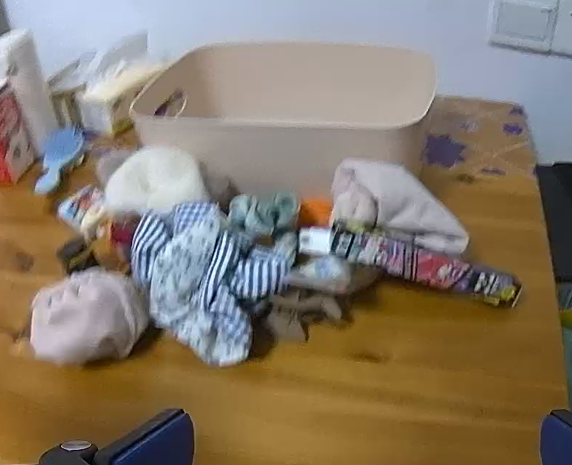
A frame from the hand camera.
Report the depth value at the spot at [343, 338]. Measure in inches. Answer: 17.0 in
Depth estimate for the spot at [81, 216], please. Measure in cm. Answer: 57.9 cm
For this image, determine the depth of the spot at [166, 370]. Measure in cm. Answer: 43.1 cm
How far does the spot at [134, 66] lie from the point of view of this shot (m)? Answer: 0.760 m
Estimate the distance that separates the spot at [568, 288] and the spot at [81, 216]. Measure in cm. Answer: 53.4 cm
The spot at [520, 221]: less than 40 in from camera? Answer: Yes
